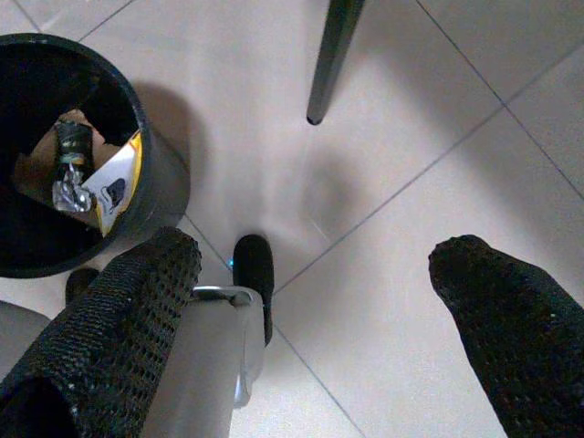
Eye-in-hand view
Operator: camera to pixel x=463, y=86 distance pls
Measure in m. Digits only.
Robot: 0.64
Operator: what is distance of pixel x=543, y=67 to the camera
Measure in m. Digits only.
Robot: 0.64
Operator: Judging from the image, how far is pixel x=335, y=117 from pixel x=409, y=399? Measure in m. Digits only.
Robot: 0.49
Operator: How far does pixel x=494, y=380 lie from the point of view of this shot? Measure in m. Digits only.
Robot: 0.08
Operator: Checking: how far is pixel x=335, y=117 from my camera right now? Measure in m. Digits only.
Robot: 0.63
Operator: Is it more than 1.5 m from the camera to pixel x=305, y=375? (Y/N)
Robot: N.
